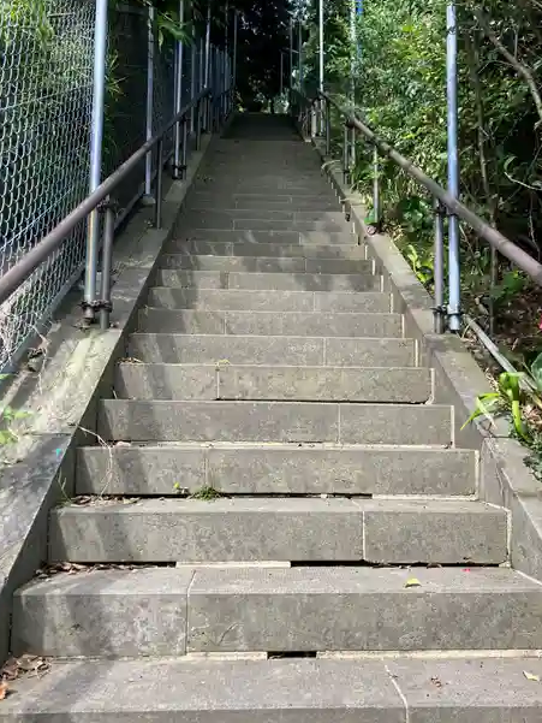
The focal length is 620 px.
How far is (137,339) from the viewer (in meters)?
3.31

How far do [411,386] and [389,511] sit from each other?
1.01 meters

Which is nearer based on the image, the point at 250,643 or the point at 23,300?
the point at 250,643

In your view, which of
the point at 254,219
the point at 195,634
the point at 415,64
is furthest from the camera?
the point at 254,219

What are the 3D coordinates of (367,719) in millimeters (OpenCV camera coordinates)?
(253, 942, 1587)

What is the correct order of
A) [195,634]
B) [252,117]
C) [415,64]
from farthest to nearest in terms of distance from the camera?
1. [252,117]
2. [415,64]
3. [195,634]

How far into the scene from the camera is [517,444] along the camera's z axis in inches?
96.1

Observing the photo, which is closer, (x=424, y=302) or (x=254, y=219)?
(x=424, y=302)

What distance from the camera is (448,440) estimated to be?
2791mm

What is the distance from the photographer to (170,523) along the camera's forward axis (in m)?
2.18

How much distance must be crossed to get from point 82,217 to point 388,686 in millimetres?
2120

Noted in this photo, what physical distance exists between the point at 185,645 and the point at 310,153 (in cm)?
813

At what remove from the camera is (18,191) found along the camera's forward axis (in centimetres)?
283

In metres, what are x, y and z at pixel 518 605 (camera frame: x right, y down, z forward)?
(0.79, 0.78, 1.92)

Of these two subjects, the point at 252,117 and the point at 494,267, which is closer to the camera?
the point at 494,267

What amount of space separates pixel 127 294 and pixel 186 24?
2487mm

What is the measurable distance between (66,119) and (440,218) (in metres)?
2.03

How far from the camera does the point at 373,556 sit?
220 centimetres

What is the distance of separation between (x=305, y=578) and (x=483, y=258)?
2.36m

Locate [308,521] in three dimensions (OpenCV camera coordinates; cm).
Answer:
(13, 58, 220)

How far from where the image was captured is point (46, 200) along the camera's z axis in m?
3.11

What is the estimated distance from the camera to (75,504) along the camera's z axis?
2299 millimetres

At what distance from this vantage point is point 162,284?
4116mm
